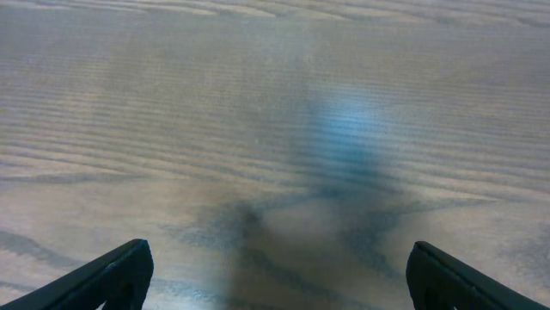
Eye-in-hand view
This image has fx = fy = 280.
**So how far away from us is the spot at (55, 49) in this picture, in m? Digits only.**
0.268

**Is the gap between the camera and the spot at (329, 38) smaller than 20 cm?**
no

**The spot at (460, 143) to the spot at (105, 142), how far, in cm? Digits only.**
27.7

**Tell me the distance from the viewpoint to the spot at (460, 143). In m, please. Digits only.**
0.211

